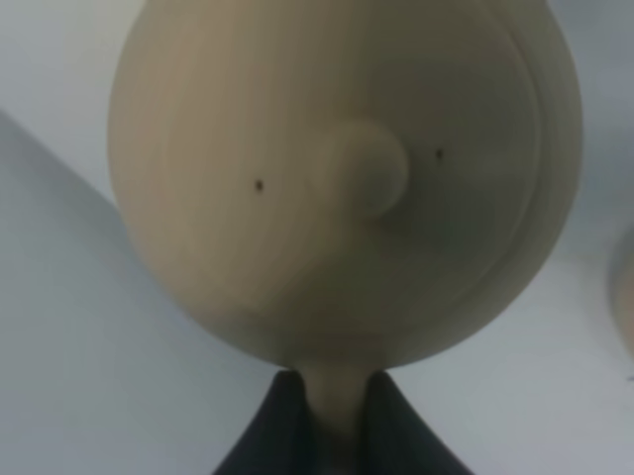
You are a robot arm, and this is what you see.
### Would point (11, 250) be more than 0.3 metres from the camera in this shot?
Yes

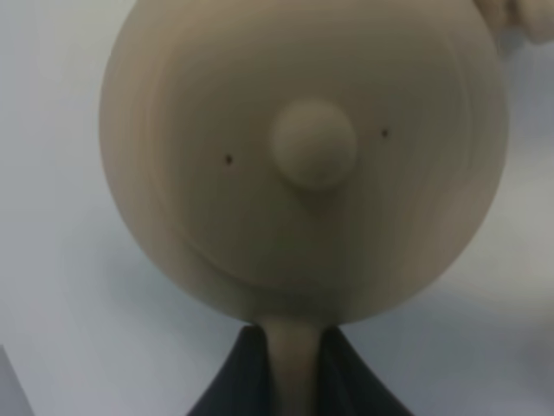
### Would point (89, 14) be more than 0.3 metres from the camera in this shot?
No

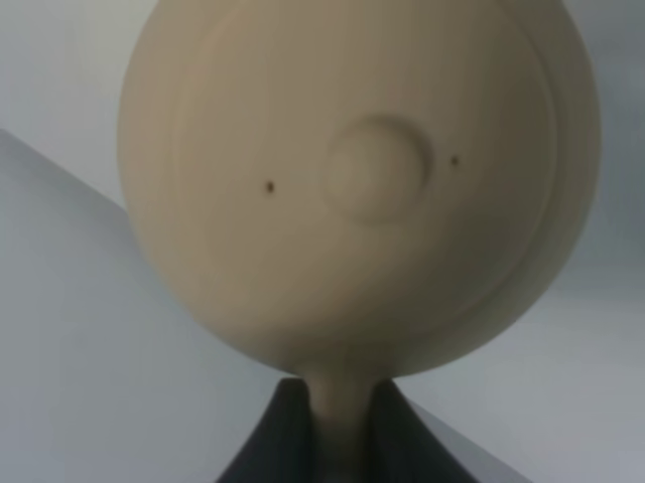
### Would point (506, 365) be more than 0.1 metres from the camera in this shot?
Yes

